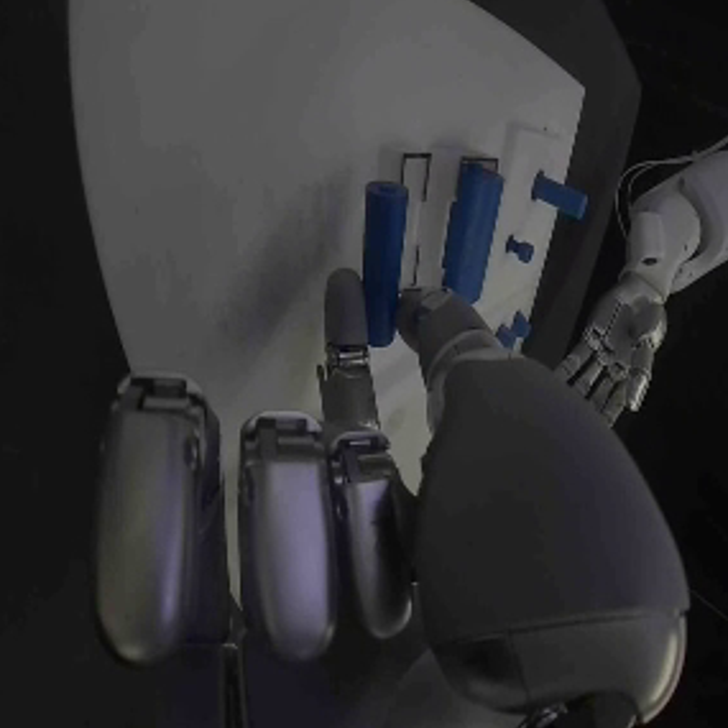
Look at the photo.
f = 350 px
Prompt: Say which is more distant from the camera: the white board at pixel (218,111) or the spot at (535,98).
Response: The spot at (535,98).

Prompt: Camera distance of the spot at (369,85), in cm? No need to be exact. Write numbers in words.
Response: Thirteen centimetres.

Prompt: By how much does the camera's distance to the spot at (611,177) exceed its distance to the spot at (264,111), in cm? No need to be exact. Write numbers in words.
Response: Thirty-six centimetres.

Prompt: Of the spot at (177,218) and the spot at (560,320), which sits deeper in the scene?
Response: The spot at (560,320).

